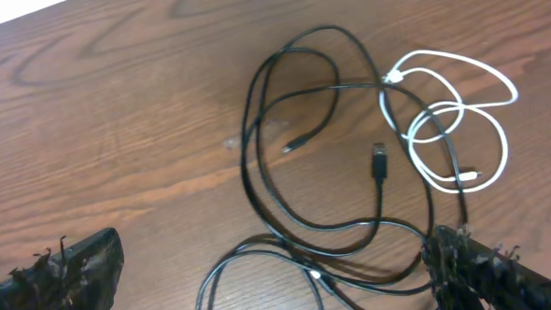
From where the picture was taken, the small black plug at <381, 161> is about 33.9 cm away.
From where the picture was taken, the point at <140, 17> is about 42.2 cm away.
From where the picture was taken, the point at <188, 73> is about 39.1 cm away.
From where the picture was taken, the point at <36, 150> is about 37.8 cm away.
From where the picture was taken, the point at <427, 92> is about 36.0 cm away.
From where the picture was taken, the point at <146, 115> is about 37.9 cm away.
